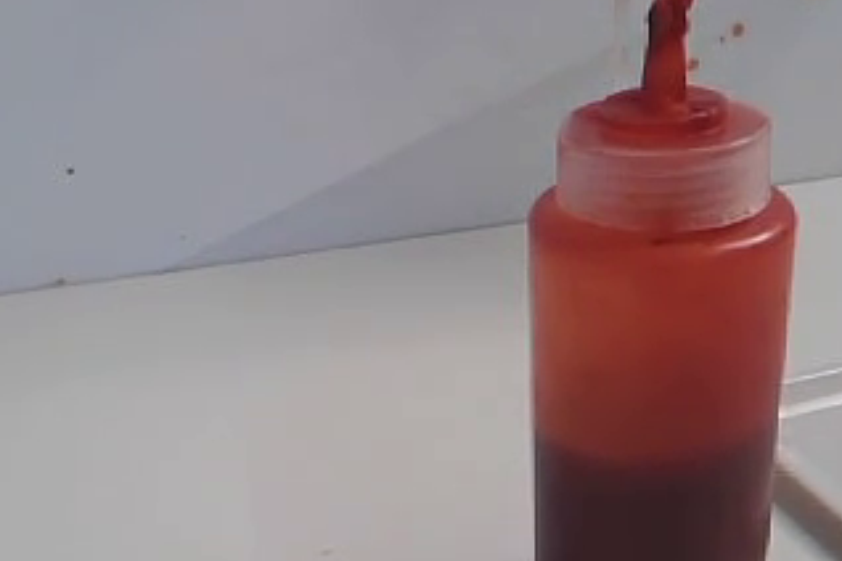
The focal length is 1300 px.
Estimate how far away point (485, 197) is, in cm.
73.7
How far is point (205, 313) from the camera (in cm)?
65.8
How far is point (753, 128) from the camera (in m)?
0.308
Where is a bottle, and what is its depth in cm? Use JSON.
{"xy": [663, 234], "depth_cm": 30.9}
